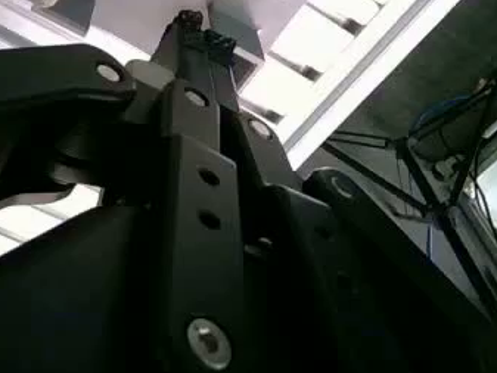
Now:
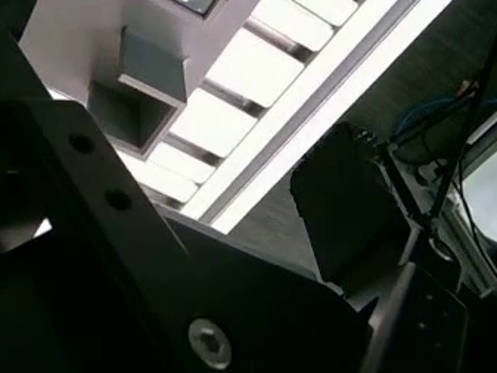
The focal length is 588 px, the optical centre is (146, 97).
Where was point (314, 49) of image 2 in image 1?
[362, 23]
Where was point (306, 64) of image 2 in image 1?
[355, 35]
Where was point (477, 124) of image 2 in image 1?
[493, 118]
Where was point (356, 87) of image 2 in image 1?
[395, 56]
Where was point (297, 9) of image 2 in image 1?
out of view
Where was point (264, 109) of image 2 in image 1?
[319, 74]
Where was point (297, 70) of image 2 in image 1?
[347, 40]
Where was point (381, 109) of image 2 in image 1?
[400, 106]
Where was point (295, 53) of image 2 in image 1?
[346, 26]
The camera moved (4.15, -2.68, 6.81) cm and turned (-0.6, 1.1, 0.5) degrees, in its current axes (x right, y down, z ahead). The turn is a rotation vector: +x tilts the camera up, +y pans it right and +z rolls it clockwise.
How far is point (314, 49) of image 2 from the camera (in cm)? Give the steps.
Same point in image 1: (362, 23)
Lens distortion: small
With the camera's turn undone = (362, 23) rotated by (0.6, -1.1, -0.5) degrees = (349, 15)
Disparity in x = 349 - 314 = 35 px
Pixels from centre = 349 - 146 = 203 px
Depth = (focal length * move right - pixels from centre * move ahead) / disparity = (588 * 4.15 - 203 * 6.81) / 35 = (2440.2 - 1382.43) / 35 = 1057.77 / 35 = 30.2 cm
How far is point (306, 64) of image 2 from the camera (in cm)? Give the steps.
Same point in image 1: (355, 35)
Lens distortion: small
With the camera's turn undone = (355, 35) rotated by (0.6, -1.1, -0.5) degrees = (342, 27)
Disparity in y = 27 - 64 = -37 px
Pixels from centre = 27 - 97 = -70 px
Depth = (focal length * move down - pixels from centre * move ahead) / disparity = (588 * (-2.68) - (-70) * 6.81) / (-37) = (-1575.84 - (-476.7)) / (-37) = -1099.14 / (-37) = 29.7 cm
